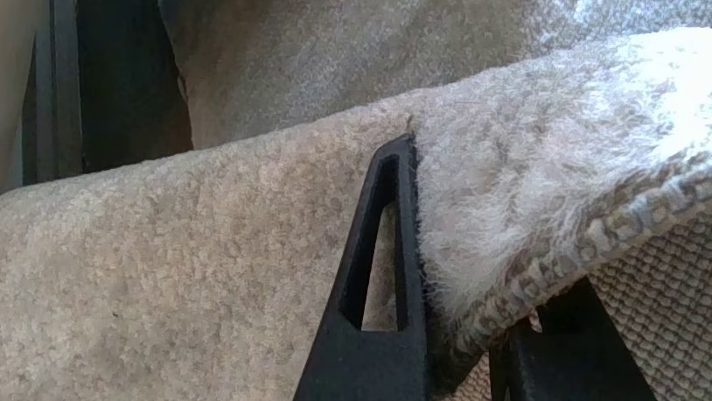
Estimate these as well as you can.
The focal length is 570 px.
Operator: How much distance separates the camera from point (x=285, y=302), in mm? A rough figure will do. Tell me briefly.
Robot: That's 149mm.
Operator: How much distance separates the camera from point (x=674, y=190), in mm? A rough figure will do. Tell me briefly.
Robot: That's 77mm.
Operator: How much distance separates the camera from point (x=360, y=133), in mm? A rough figure will do. Tell me briefly.
Robot: That's 141mm.
Operator: How much distance separates the camera from point (x=223, y=55), in mm? A rough figure will do. Tell me briefly.
Robot: That's 459mm.
Operator: How much distance separates the camera from point (x=575, y=387), in mm? A rough figure will do. Tell me briefly.
Robot: That's 75mm.
Operator: How much distance separates the camera from point (x=387, y=121), in mm? A rough figure will do. Tell me briefly.
Robot: That's 137mm.
